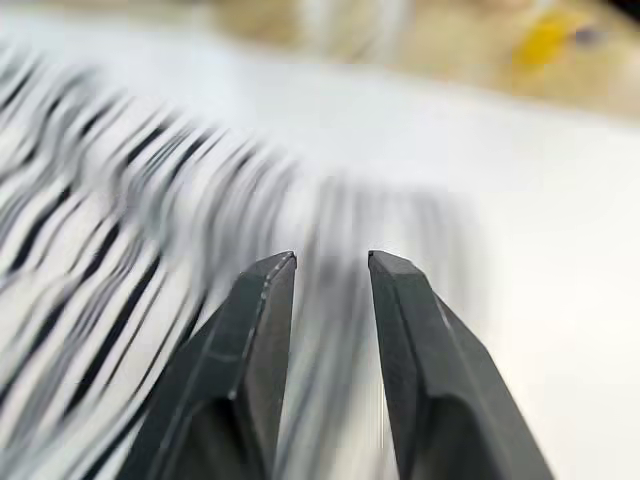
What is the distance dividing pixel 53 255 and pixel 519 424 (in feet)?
0.547

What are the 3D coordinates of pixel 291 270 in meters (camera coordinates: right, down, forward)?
(-0.009, 0.005, 0.088)

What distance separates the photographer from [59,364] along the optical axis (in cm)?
10.7

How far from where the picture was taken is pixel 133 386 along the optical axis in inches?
4.24

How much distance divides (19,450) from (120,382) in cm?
3.4

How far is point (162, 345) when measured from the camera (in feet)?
0.370

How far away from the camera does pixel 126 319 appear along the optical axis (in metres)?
0.116

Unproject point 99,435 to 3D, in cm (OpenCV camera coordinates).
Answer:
(-7.4, 6.0, 10.1)

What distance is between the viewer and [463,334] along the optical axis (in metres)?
0.062

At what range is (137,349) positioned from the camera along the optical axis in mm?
111

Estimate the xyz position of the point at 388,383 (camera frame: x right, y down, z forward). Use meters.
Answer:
(0.015, 0.029, 0.068)

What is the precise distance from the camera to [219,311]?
0.215ft

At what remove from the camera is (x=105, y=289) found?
120 millimetres

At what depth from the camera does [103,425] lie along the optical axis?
3.99 inches

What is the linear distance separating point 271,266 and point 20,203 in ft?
0.455
